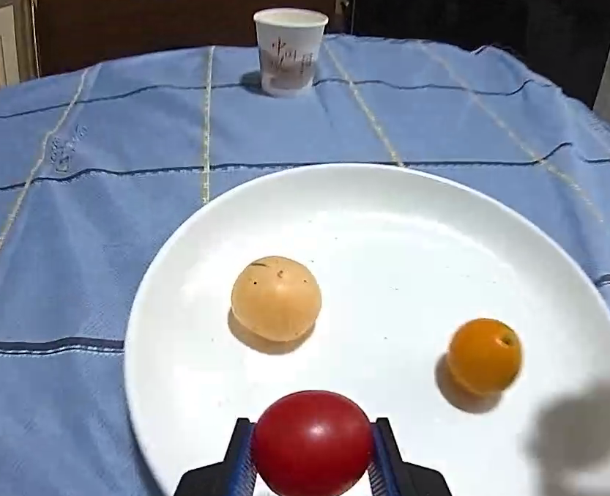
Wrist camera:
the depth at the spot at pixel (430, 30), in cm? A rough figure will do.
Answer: 125 centimeters or so.
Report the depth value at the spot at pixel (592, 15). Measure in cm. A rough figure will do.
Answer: The camera is 121 centimeters from the spot at pixel (592, 15).
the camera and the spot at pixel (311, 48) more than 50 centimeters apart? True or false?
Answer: false
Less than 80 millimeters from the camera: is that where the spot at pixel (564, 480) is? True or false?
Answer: false
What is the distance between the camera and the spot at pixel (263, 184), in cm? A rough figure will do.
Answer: Looks like 27 centimeters.
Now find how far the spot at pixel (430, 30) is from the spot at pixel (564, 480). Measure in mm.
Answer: roughly 1371 millimeters
